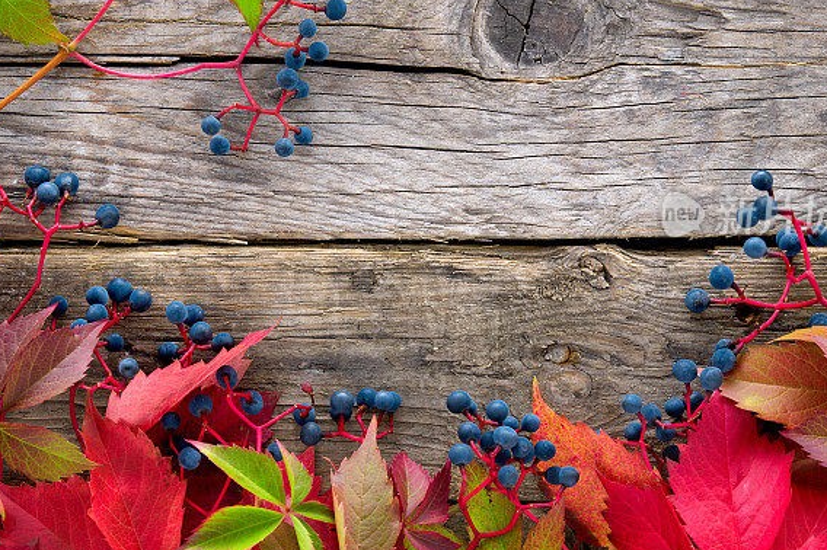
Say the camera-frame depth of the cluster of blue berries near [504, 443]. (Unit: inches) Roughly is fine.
11
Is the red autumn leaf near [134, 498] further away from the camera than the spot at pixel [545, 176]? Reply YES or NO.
NO
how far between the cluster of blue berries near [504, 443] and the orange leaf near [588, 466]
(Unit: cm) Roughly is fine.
4
